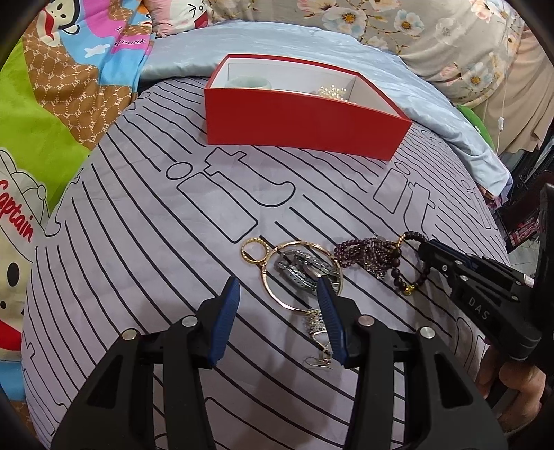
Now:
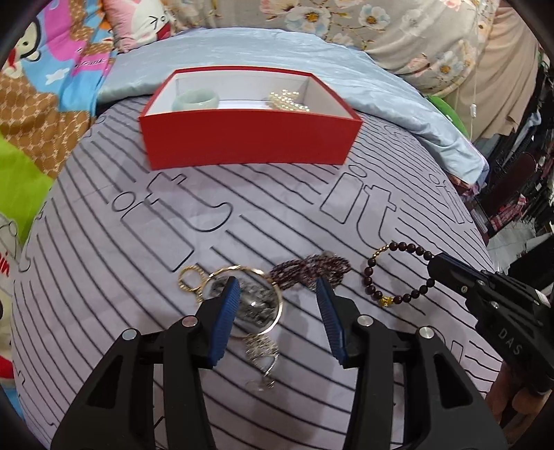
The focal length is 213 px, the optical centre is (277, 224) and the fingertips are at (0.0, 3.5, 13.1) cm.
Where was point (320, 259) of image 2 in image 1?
[377, 242]
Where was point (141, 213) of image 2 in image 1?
[200, 183]
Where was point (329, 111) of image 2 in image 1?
[380, 108]
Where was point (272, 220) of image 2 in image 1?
[332, 203]
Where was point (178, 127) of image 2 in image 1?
[245, 104]
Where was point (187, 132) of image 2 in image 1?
[253, 110]
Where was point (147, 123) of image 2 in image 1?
[210, 96]
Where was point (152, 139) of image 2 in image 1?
[214, 113]
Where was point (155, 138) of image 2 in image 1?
[217, 113]
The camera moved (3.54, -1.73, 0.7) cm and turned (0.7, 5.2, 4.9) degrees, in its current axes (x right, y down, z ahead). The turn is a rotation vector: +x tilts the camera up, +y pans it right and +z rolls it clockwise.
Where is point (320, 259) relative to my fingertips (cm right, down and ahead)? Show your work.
Same point in image 1: (377, 242)
Lens distortion: too large to triangulate
Estimated depth ≈ 16.0 cm
Right of the camera = (x − centre x) × depth / focal length = (320 − 277) × 16.0 / 213 = 3.2 cm
Down from the camera = (y − centre y) × depth / focal length = (259 − 224) × 16.0 / 213 = 2.6 cm
From the fingertips = (right, down, depth) − fingertips = (3.2, 2.6, 16.0) − (0.0, 3.5, 13.1) = (3.2, -0.9, 2.9) cm
Between the fingers? no
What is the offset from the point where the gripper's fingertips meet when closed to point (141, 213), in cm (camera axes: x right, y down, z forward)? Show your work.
Same point in image 1: (200, 183)
Lens distortion: too large to triangulate
Estimated depth ≈ 16.5 cm
Right of the camera ≈ -12.3 cm
Down from the camera ≈ -1.0 cm
From the fingertips = (right, down, depth) − fingertips = (-12.3, -1.0, 16.5) − (0.0, 3.5, 13.1) = (-12.3, -4.5, 3.4) cm
Between the fingers? no
